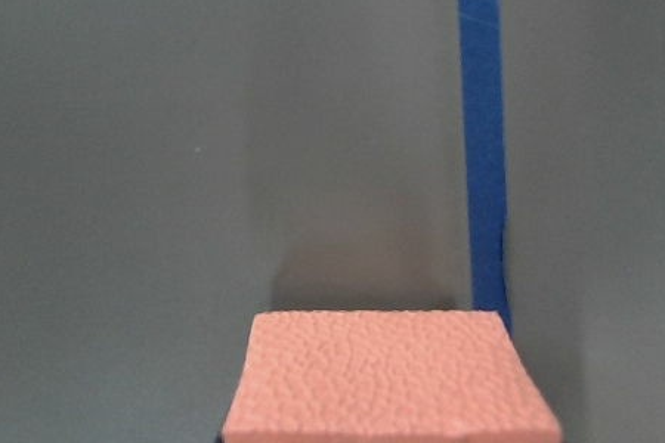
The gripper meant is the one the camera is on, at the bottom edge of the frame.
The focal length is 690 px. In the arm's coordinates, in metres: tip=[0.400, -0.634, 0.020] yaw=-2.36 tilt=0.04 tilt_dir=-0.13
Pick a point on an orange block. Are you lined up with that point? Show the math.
Orange block: at (379, 423)
Where the gripper would land: (379, 432)
Gap right in the picture ≈ -0.001 m
Gap up in the picture ≈ 0.016 m
Picture right, in the arm's axes = (cos(yaw), sin(yaw)) = (cos(-2.36), sin(-2.36)) = (-0.710, -0.704)
Picture up, in the arm's axes = (-sin(yaw), cos(yaw)) = (0.704, -0.710)
Move = gap right × picture right + gap up × picture up = -0.001 × (-0.710, -0.704) + 0.016 × (0.704, -0.710) = (0.012, -0.011) m
Target = tip + move = (0.400, -0.634) + (0.012, -0.011) = (0.412, -0.645) m
Distance to move = √(0.012² + (-0.011)²) = 0.016 m
Lined up (within 0.02 m)? 0.016 < 0.02, so yes
